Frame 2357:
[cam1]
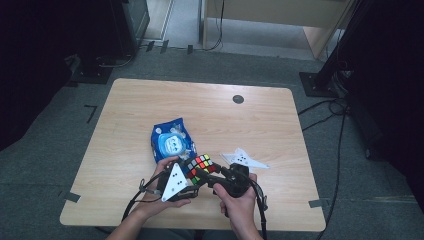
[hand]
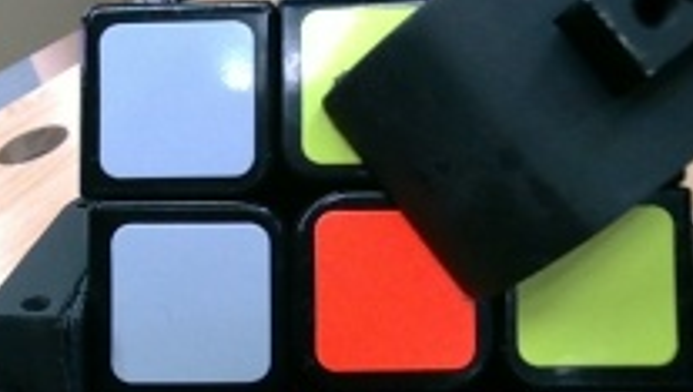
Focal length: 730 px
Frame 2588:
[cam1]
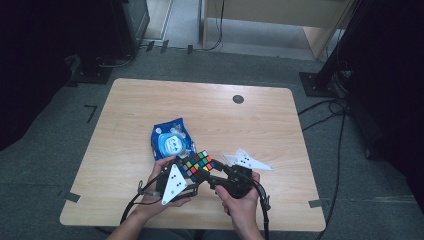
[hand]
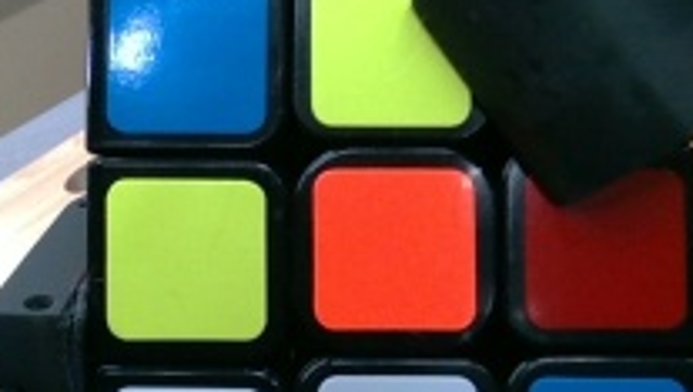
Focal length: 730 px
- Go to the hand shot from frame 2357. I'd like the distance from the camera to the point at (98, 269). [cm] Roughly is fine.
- Close to 7cm.
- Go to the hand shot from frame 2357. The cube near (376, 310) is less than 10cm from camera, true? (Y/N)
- Y
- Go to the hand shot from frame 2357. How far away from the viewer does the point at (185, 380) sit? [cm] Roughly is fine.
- Estimated at 7cm.
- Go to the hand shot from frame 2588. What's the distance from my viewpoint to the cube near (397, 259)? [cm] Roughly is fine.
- I'd say 7cm.
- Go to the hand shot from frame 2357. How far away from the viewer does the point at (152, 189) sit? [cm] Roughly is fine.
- 7cm or so.
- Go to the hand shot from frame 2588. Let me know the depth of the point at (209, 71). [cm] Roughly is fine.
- 7cm from the camera.
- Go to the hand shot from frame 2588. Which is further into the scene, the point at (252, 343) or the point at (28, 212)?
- The point at (28, 212) is the farther one.
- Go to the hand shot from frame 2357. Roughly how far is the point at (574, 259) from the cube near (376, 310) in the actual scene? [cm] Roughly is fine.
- Just about 2cm.
